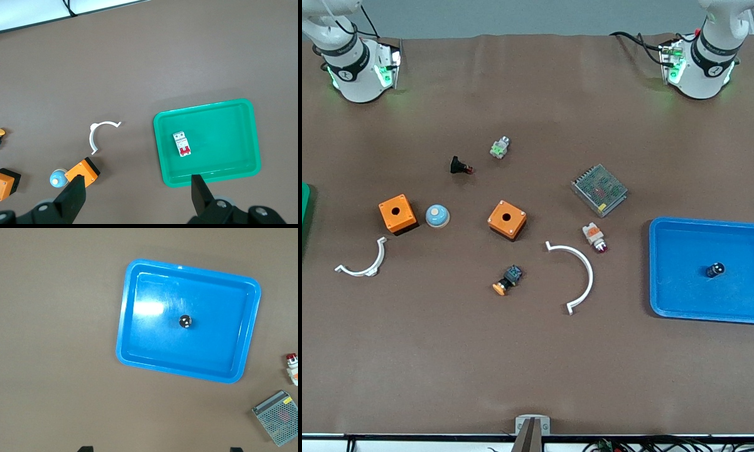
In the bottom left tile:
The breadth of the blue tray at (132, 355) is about 13.2 inches.
